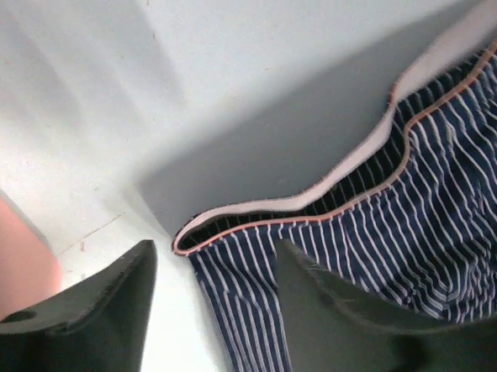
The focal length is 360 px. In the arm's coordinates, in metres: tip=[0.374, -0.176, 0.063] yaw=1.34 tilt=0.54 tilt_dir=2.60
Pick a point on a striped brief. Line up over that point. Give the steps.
Striped brief: pixel (439, 227)
Going straight down, the gripper lands at: (196, 199)
Offset right in the image ~ 0.159 m
Offset up in the image ~ -0.028 m
Image right, in the arm's axes = (cos(yaw), sin(yaw)) = (cos(1.34), sin(1.34)) = (0.229, 0.973)
Image up, in the arm's axes = (-sin(yaw), cos(yaw)) = (-0.973, 0.229)
Move = offset right * image right + offset up * image up = 0.159 * (0.229, 0.973) + (-0.028) * (-0.973, 0.229) = (0.064, 0.148) m
Goal = tip + move = (0.374, -0.176) + (0.064, 0.148) = (0.438, -0.028) m
Distance to move = sqrt(0.064**2 + 0.148**2) = 0.161 m
Lined up before the move (within 0.02 m)? 0.161 >= 0.02, so no
